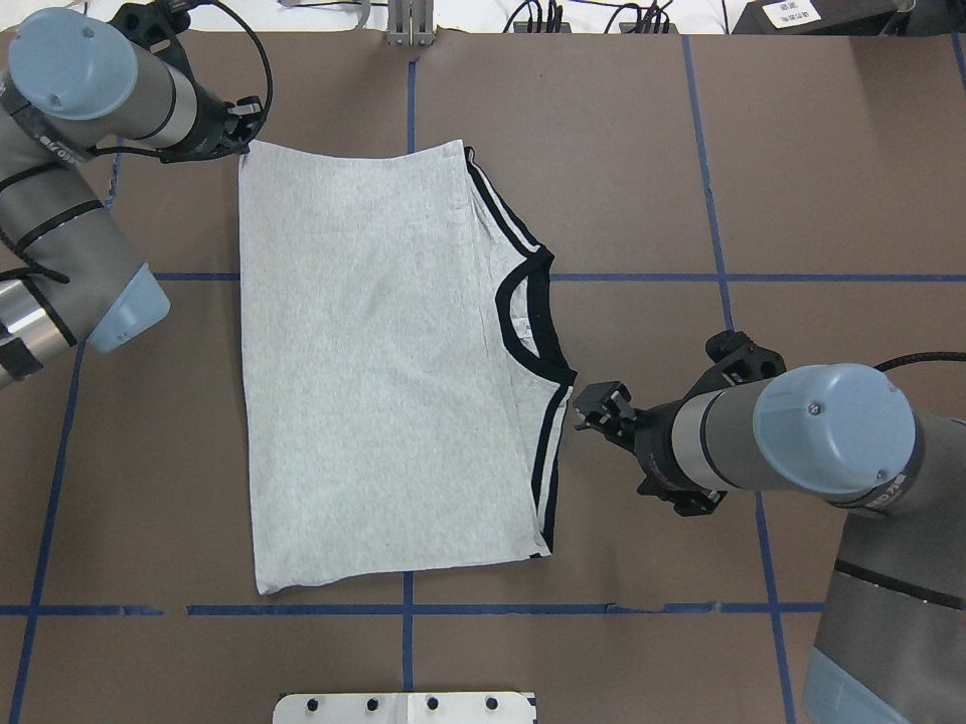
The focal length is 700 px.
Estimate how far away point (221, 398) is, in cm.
83.9
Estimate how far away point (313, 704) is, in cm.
70.8
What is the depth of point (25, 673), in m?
0.731
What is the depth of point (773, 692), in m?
0.732
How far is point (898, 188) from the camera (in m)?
0.960
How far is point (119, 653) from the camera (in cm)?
73.8
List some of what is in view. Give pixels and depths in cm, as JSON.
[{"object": "aluminium frame post", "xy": [410, 22], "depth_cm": 99.1}]
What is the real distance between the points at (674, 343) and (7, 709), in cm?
83.8
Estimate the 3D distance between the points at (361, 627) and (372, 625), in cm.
1.2
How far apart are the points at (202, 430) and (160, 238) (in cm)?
27.0
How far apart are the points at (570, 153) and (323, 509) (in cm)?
58.2
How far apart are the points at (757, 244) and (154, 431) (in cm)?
79.6
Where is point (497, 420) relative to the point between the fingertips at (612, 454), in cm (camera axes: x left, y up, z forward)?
10.7, 2.5, 10.3
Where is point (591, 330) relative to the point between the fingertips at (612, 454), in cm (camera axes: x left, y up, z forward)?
-1.4, 13.3, 15.6
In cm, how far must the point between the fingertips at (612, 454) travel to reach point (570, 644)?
21.0
